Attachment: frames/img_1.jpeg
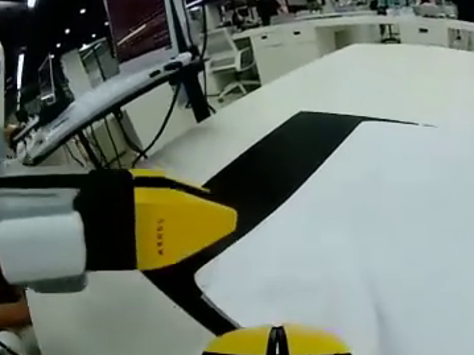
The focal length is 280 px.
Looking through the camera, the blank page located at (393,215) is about 18 cm away.
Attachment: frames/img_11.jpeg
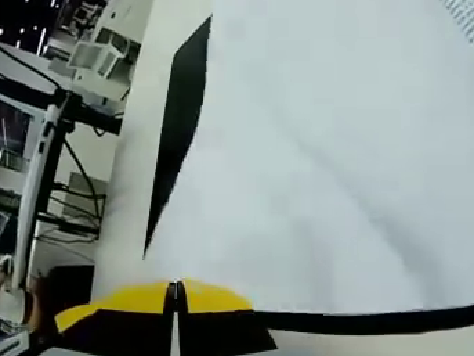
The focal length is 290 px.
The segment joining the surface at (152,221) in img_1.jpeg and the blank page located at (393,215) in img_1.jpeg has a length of 17 cm.
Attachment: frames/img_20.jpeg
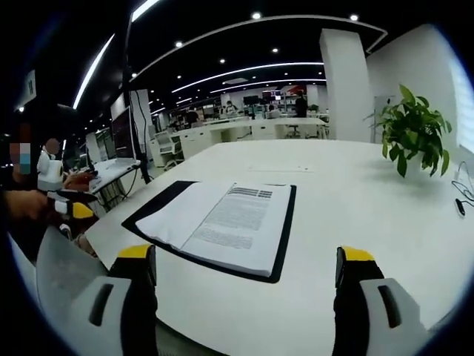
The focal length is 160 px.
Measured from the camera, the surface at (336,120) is 217 cm away.
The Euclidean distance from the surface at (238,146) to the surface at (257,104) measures 530 cm.
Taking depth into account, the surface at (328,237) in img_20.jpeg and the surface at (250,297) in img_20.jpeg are 19 cm apart.
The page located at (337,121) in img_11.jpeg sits 14 cm from the camera.
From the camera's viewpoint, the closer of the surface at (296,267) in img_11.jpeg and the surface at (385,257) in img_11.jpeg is the surface at (385,257) in img_11.jpeg.
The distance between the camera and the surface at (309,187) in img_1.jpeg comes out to 25 cm.
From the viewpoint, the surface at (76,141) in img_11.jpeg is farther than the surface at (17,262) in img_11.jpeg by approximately 153 cm.
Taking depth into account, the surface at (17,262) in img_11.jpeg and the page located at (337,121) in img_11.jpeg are 39 cm apart.
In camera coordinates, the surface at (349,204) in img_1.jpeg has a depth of 21 cm.
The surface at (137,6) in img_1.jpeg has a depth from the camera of 40 cm.
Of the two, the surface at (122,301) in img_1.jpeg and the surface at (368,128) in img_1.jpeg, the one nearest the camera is the surface at (122,301) in img_1.jpeg.
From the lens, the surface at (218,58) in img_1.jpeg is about 310 cm away.
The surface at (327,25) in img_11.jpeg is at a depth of 16 cm.
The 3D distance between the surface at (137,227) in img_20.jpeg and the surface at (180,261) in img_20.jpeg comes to 21 cm.
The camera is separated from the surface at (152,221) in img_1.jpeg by 10 cm.
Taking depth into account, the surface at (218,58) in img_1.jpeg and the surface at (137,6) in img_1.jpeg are 292 cm apart.
